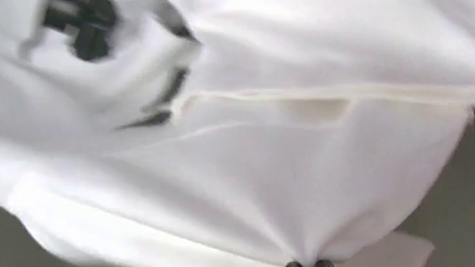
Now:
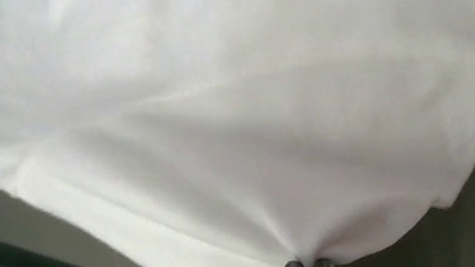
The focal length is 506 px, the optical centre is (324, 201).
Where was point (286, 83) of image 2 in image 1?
out of view
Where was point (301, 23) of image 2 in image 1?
hidden
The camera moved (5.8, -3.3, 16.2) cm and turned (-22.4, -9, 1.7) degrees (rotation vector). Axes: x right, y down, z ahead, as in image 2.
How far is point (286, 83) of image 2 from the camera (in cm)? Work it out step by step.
Match in image 1: out of view, so can't triangulate
Depth by eye ~ 18.0 cm
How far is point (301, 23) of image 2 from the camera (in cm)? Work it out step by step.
Match in image 1: hidden, so can't triangulate
Depth by eye ~ 17.4 cm
